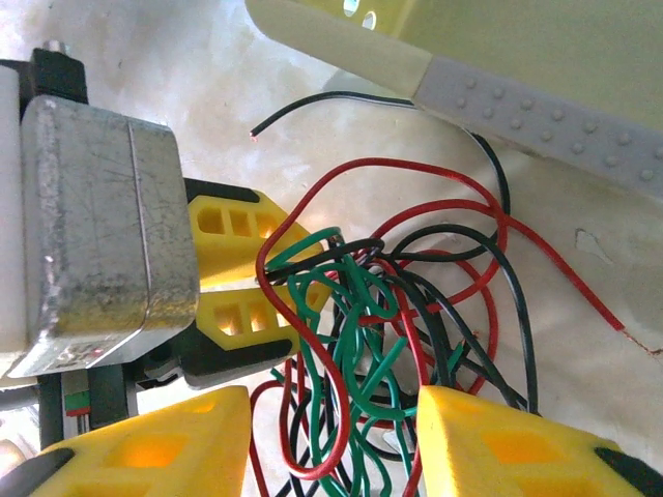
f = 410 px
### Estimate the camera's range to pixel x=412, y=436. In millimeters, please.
approx. 170 mm

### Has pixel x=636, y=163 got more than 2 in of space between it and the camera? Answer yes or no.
yes

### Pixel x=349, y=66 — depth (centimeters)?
approx. 10.1 cm

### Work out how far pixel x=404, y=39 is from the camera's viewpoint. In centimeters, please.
approx. 17.6 cm

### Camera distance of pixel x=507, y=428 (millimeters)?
approx. 71 mm

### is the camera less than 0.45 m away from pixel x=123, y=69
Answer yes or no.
yes

